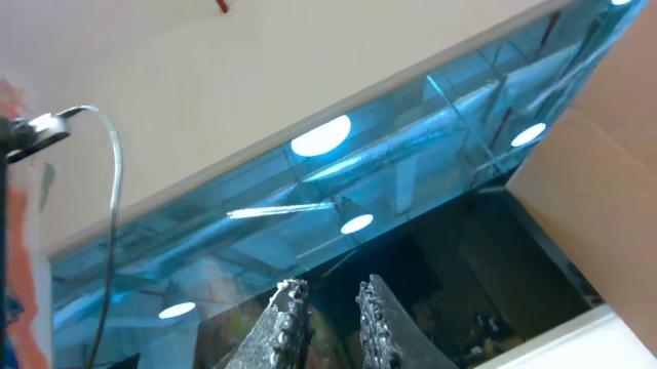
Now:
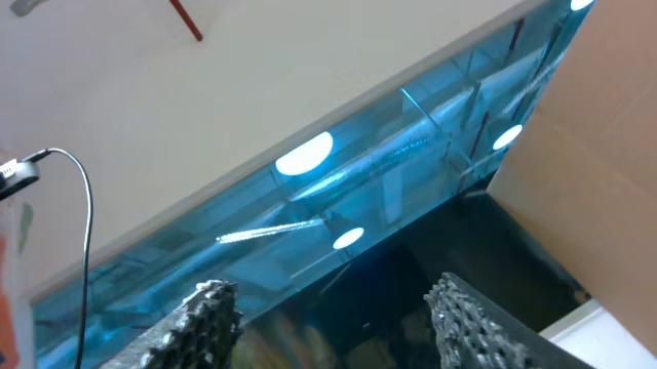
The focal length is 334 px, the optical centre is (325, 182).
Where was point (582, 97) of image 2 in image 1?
[625, 96]
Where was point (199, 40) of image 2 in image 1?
[225, 12]
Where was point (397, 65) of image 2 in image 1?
[425, 51]
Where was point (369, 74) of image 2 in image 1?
[394, 58]
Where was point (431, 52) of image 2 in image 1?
[461, 40]
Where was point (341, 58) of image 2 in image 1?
[367, 40]
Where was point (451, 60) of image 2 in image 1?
[480, 50]
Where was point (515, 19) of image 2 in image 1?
[553, 11]
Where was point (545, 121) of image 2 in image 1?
[579, 119]
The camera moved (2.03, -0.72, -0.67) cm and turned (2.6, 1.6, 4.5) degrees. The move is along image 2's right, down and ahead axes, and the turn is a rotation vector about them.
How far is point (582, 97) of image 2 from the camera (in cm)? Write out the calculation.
In image 1: (625, 96)
Lens distortion: small
Corrected for the turn = (625, 96) rotated by (-2.6, -1.6, -4.5) degrees = (598, 92)
Parallax in x = 598 - 582 = 16 px
Pixels from centre = 598 - 325 = 273 px
Depth = (focal length * move right - pixels from centre * move ahead) / parallax = (334 * 2.03 - 273 * (-0.67)) / 16 = (678.02 - (-182.91)) / 16 = 860.93 / 16 = 53.8 cm
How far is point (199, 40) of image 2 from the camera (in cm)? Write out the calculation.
In image 1: (225, 12)
Lens distortion: small
Corrected for the turn = (225, 12) rotated by (-2.6, -1.6, -4.5) degrees = (205, 38)
Parallax in x = 205 - 199 = 6 px, too small to triangulate
Depth ~ 119.4 cm
